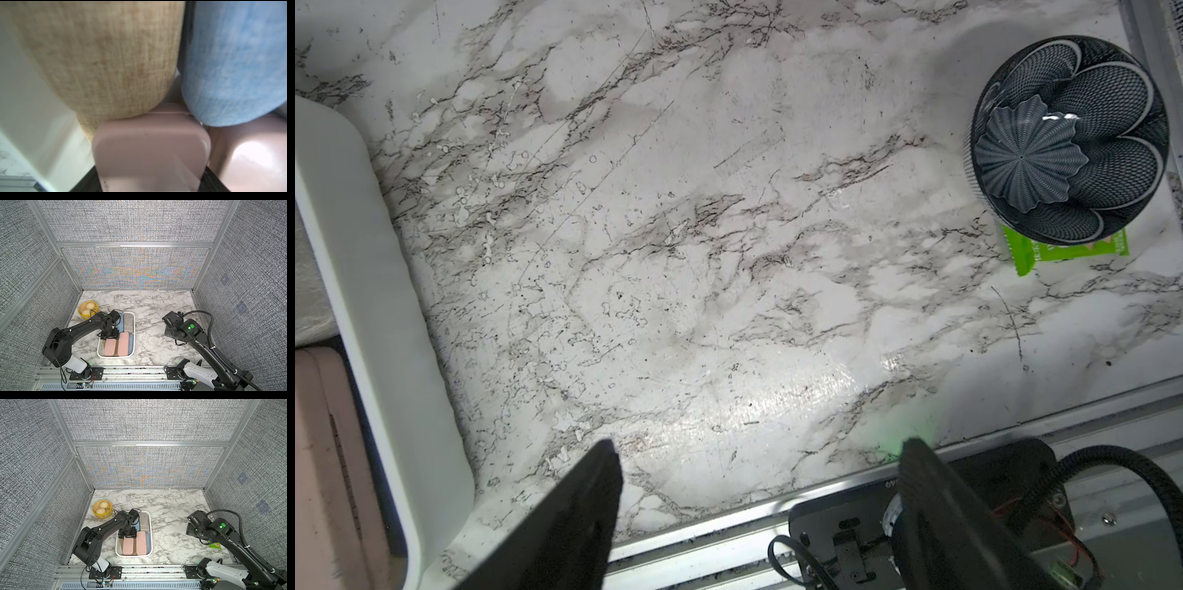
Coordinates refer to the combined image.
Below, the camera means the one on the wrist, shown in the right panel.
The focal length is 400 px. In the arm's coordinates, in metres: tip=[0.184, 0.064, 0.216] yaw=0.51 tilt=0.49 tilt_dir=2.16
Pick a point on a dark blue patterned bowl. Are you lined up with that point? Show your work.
Dark blue patterned bowl: at (1068, 140)
Spot straight below the gripper: (776, 323)
Offset right in the picture ≈ 0.200 m
Offset up in the picture ≈ 0.124 m
Picture right, in the arm's axes = (cos(yaw), sin(yaw)) = (cos(0.51), sin(0.51)) = (0.873, 0.488)
Picture up, in the arm's axes = (-sin(yaw), cos(yaw)) = (-0.488, 0.873)
Move = offset right · picture right + offset up · picture up = 0.200 · (0.873, 0.488) + 0.124 · (-0.488, 0.873) = (0.114, 0.206) m
Goal = tip + move = (0.184, 0.064) + (0.114, 0.206) = (0.298, 0.270) m
Distance to move = √(0.114² + 0.206²) = 0.235 m
Lined up (within 0.02 m)? 0.235 ≥ 0.02, so no
